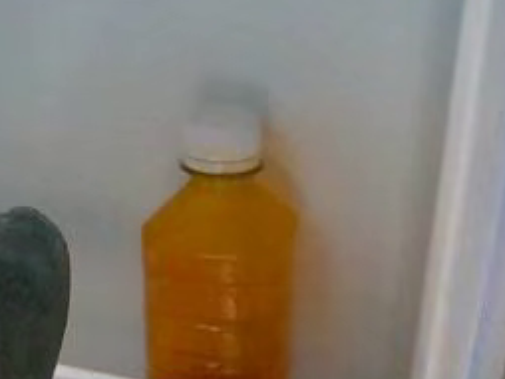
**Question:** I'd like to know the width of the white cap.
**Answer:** Probably around 2.9 cm.

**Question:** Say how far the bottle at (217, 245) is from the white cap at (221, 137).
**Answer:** About 4.0 cm apart.

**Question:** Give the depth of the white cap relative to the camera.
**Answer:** Roughly 29.6 cm.

